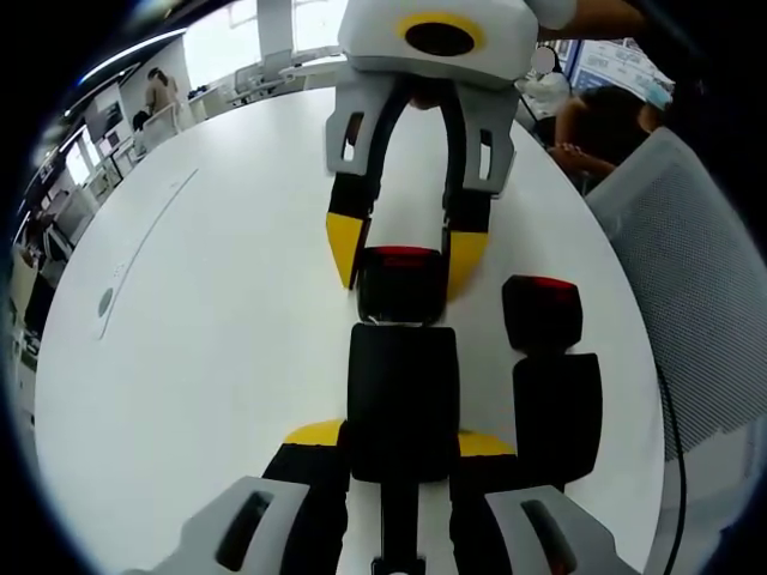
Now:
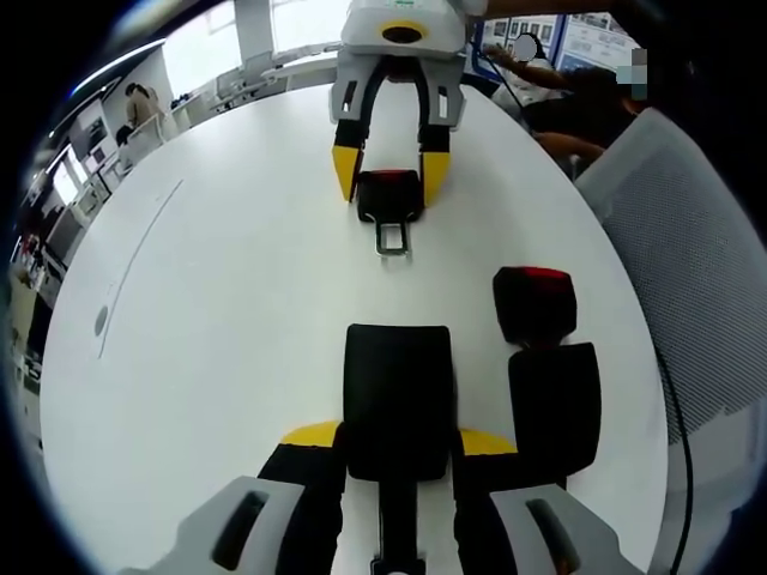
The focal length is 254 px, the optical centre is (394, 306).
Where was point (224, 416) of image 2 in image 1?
[226, 408]
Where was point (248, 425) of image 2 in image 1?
[250, 419]
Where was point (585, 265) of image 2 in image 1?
[591, 278]
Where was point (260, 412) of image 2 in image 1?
[263, 406]
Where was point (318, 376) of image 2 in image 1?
[324, 373]
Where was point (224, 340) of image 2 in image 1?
[231, 333]
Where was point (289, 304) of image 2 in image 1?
[298, 301]
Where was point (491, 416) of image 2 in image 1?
[494, 421]
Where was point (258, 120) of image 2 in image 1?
[273, 118]
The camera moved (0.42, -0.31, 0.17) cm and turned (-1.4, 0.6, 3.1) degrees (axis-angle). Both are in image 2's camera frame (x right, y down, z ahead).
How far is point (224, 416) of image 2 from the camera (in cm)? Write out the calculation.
Match in image 1: (226, 408)
Lens distortion: too large to triangulate
Depth ≈ 12.7 cm
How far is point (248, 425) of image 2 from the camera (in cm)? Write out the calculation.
Match in image 1: (250, 419)
Lens distortion: too large to triangulate
Depth ≈ 12.6 cm
